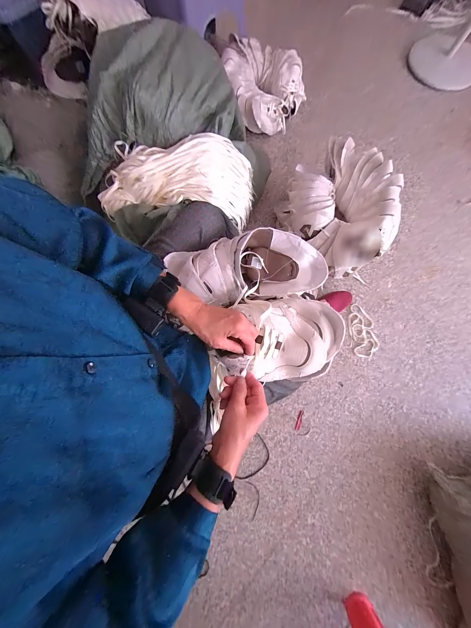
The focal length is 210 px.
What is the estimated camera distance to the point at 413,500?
0.790 meters

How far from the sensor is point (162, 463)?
10.28 inches

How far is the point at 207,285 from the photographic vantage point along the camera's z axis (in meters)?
0.444

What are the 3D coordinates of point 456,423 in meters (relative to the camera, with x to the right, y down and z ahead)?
(0.854, 0.424, 0.825)

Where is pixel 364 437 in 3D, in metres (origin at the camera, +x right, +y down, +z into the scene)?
(0.490, 0.468, 0.808)

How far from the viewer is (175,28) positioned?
2.140 ft

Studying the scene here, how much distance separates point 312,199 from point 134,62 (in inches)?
26.62

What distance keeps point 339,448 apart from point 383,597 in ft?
1.556

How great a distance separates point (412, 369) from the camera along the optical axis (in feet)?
2.831

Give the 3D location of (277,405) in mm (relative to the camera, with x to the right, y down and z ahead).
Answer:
(165, 357, 834)

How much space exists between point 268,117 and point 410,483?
5.322ft

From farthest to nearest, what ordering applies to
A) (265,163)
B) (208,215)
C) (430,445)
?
(265,163) → (430,445) → (208,215)

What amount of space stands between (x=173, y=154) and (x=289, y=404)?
3.087ft

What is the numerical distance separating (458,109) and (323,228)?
121.1cm

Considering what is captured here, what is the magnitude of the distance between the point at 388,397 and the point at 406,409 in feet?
0.249

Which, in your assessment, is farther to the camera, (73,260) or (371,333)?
(371,333)

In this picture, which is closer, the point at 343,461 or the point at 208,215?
the point at 208,215

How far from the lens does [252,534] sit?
2.420ft

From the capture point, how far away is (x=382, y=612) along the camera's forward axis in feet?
2.332

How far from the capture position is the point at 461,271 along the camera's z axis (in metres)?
0.941

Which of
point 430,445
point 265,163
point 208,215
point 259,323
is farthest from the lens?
point 265,163

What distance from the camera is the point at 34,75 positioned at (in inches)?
37.71

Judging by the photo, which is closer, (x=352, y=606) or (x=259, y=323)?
(x=259, y=323)
